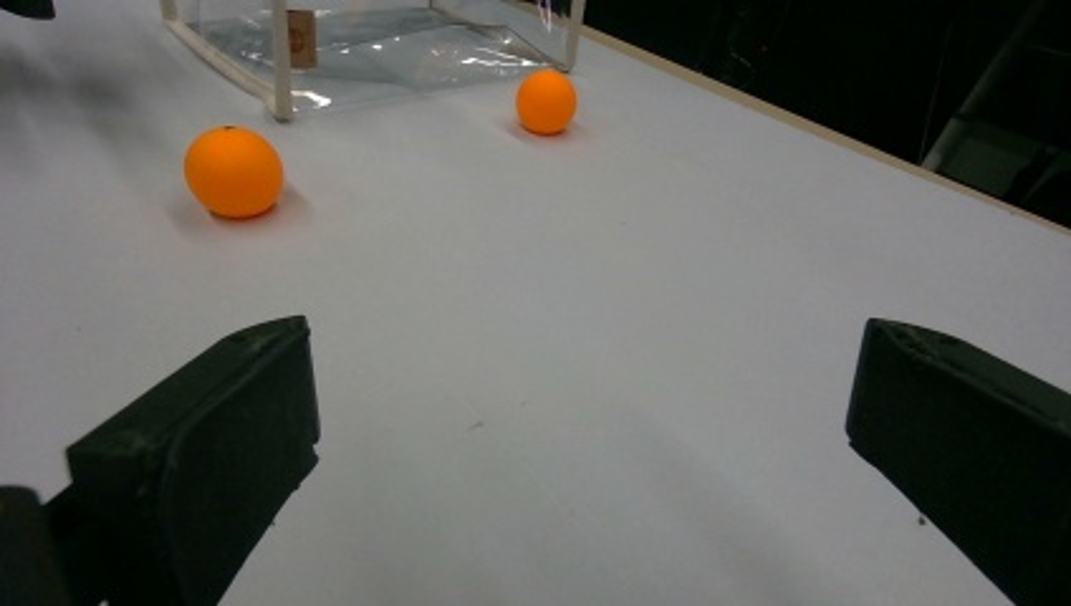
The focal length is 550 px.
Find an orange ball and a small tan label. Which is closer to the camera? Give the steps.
Orange ball: pixel (233, 157), depth: about 23.3 cm
Small tan label: pixel (306, 51), depth: about 32.0 cm
Compare the depths: 23.3 < 32.0
Closer: orange ball
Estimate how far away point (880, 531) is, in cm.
17.8
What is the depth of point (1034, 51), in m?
1.27
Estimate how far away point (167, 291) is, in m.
0.21
